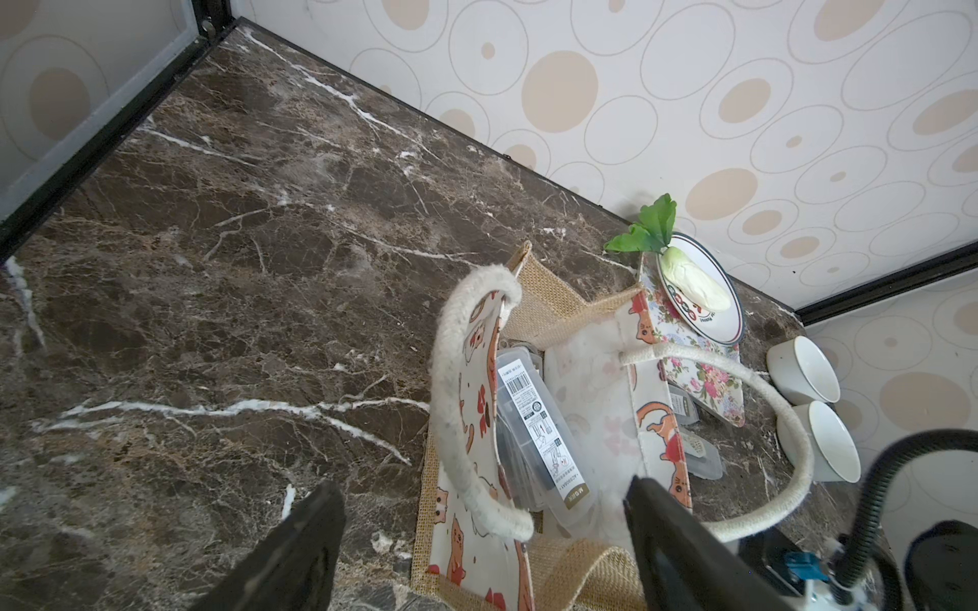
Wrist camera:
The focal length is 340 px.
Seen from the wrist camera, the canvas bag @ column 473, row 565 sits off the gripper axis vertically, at fifteen centimetres down.
